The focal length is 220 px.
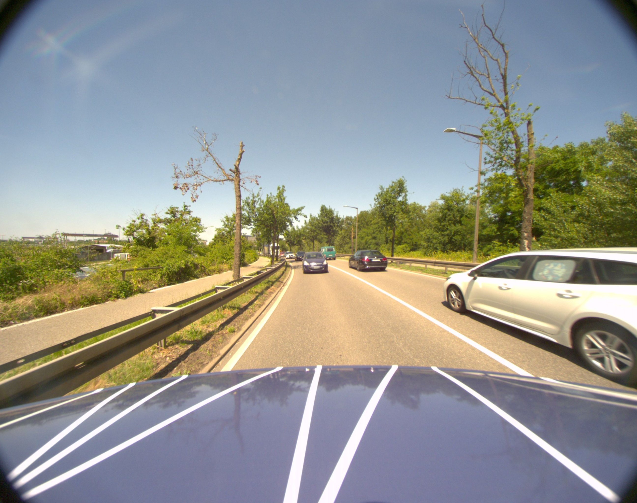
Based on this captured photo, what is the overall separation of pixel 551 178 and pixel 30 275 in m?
29.8

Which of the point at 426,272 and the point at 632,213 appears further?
the point at 426,272

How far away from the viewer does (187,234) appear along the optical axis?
564 inches

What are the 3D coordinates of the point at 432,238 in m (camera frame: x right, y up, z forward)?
(16.22, 2.29, 32.19)

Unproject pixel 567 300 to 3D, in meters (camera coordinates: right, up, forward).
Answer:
(3.14, -0.60, 2.84)

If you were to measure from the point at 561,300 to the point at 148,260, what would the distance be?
13173mm

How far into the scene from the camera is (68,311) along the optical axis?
522cm

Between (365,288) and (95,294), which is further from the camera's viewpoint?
(365,288)

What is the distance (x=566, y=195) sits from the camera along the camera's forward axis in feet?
56.0

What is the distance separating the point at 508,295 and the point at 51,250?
11.8m

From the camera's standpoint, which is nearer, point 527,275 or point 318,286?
point 527,275

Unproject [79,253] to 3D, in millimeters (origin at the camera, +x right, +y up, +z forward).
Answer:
(-8241, 22, 7676)

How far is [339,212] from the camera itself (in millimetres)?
43253

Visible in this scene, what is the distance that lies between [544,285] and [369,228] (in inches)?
2049

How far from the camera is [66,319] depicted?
5.02 metres

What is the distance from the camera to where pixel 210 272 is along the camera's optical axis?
42.6ft

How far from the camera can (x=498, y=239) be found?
2169 cm

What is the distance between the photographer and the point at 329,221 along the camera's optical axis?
142 feet

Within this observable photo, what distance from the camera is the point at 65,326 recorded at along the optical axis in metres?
4.60

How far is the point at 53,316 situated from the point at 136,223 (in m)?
12.2

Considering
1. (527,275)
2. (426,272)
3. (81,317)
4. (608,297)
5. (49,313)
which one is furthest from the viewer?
(426,272)

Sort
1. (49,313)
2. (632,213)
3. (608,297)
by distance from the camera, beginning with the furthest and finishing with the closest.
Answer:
1. (632,213)
2. (49,313)
3. (608,297)

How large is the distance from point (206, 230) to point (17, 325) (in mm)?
10969
